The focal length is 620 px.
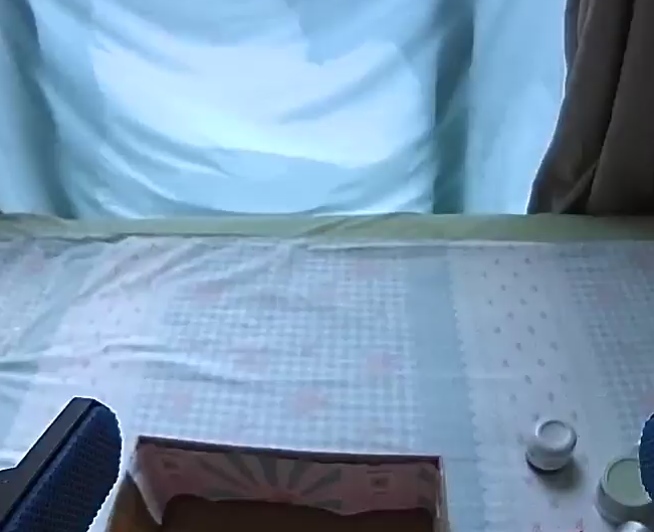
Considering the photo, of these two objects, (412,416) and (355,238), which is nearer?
(412,416)

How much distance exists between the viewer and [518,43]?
1091 mm

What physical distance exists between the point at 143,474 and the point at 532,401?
46.8 cm

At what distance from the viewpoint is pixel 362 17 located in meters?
1.09

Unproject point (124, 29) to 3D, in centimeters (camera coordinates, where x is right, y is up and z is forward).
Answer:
(-41.9, 46.9, 114.2)

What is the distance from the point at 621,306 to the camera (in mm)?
841

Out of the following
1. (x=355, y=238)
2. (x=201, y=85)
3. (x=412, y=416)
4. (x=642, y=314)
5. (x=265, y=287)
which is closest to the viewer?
(x=412, y=416)

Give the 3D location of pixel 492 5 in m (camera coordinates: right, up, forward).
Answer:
(0.304, 0.485, 1.053)

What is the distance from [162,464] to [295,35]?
2.706ft

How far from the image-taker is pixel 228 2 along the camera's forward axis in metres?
1.09

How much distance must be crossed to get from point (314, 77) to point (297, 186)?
10.30 inches

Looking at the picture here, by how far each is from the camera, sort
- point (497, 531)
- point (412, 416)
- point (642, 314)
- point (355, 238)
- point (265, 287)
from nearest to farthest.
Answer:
point (497, 531) < point (412, 416) < point (642, 314) < point (265, 287) < point (355, 238)

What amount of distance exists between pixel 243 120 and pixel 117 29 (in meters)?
0.33

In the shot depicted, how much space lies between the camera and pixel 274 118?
1241 mm

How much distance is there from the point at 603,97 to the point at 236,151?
2.472ft

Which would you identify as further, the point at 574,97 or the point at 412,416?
the point at 574,97

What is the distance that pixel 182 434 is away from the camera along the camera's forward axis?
0.73 meters

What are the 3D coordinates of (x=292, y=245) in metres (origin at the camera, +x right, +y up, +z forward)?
(-0.056, 0.033, 1.018)

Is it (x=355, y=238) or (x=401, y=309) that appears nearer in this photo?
(x=401, y=309)

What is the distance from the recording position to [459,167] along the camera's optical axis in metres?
1.27

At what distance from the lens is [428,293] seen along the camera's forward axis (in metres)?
0.91

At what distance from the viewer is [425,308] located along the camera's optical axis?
2.894 ft

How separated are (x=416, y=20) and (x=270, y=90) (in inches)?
12.58
